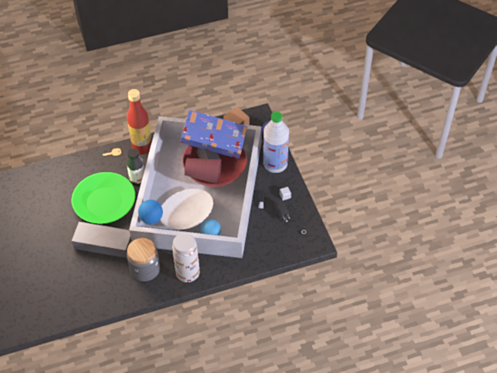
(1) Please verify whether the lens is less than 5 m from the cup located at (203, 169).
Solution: Yes
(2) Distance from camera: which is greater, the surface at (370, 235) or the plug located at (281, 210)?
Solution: surface at (370, 235)
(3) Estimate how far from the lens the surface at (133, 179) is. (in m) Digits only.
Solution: 2.49
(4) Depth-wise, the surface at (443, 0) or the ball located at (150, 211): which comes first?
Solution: ball located at (150, 211)
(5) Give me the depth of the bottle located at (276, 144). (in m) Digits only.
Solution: 2.44
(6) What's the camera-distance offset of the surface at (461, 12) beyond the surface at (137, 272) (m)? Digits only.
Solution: 1.24
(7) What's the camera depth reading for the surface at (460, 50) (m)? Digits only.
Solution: 3.41
